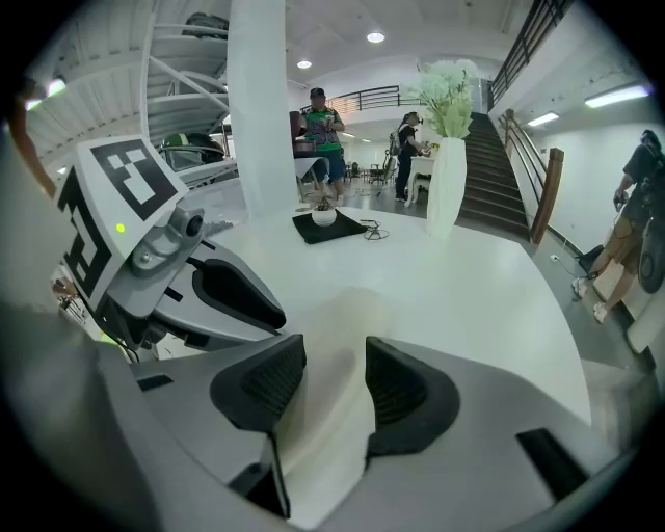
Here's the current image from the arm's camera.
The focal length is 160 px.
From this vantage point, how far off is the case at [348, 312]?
6.9 inches
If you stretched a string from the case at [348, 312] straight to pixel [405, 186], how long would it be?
122.1 inches
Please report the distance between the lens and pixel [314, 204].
14.4 inches
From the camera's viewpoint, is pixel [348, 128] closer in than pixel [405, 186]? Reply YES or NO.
NO
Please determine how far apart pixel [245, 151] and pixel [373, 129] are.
219.3 inches
